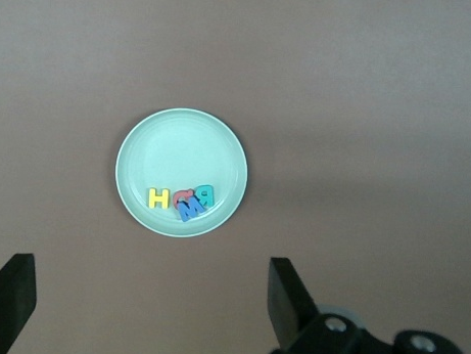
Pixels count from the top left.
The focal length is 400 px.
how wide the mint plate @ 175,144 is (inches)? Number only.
7.9
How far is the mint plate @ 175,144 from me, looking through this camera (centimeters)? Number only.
61.7
